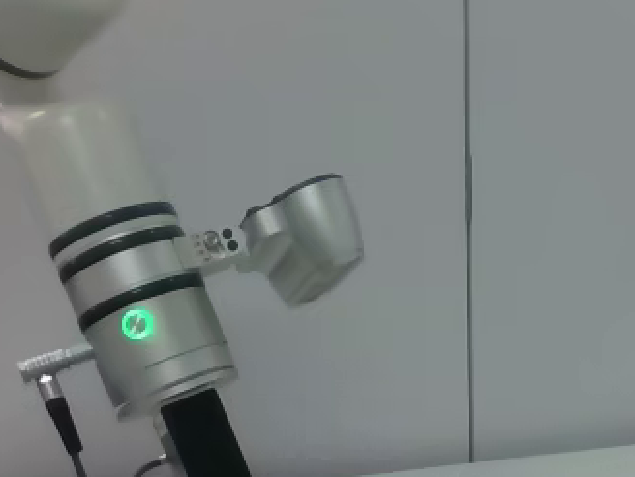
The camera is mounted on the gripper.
* **proximity winner the point at (364, 330) vs the point at (39, 8):** The point at (39, 8).
* **the point at (606, 68) camera distance:** 853 mm.
* **distance from camera to the point at (488, 404):** 881 mm.
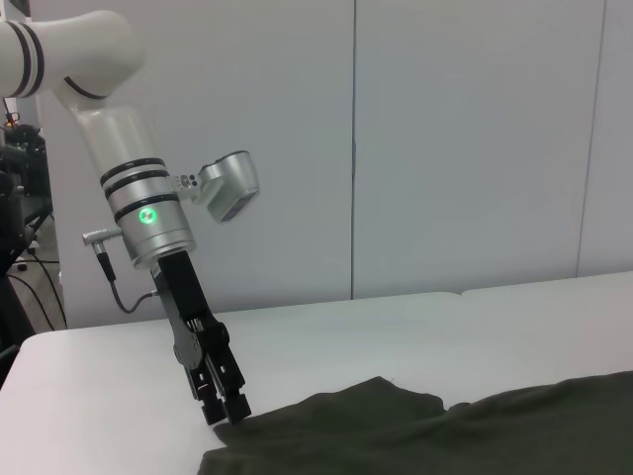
* **proximity winner the point at (537, 396) vs the point at (448, 239):** The point at (537, 396).
* **the point at (261, 209) camera distance:** 833 mm.
* **distance from camera to the point at (421, 55):** 834 mm.
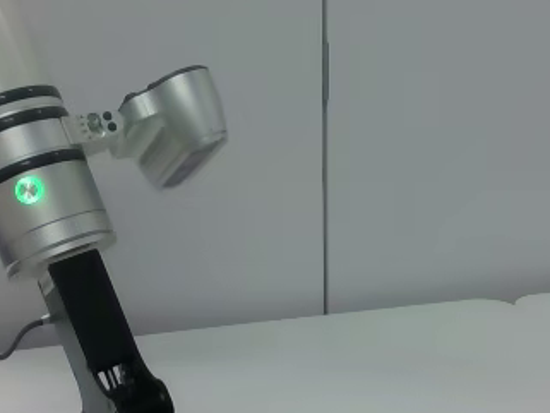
* **proximity winner the point at (280, 353) vs the point at (2, 4):** The point at (2, 4).
* **the point at (316, 194) camera distance:** 872 mm.
* **distance from camera to the point at (509, 4):** 877 mm.
